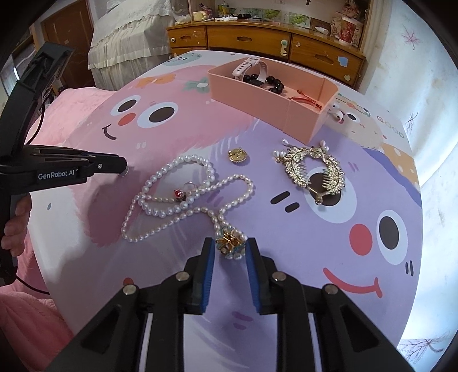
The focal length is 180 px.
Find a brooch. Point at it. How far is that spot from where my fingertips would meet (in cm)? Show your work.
Where the fingertips would meet: at (231, 245), depth ≈ 12.9 cm
Brooch: at (237, 155), depth ≈ 18.0 cm
Forward = object depth - fingertip depth = 18.0 - 12.9 = 5.1 cm
Right of the fingertips ≈ 0.7 cm
Down from the fingertips ≈ -8.0 cm
Distance = √(forward² + right² + down²) = √(5.1² + 0.7² + (-8.0)²) = 9.5 cm
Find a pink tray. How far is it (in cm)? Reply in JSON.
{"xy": [258, 100], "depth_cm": 19.3}
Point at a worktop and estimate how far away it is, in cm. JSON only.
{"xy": [300, 243], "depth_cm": 13.9}
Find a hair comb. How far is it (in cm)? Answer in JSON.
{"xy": [315, 172], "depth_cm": 17.4}
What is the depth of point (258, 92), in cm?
18.2
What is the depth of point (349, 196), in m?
0.159
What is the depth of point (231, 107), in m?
0.231
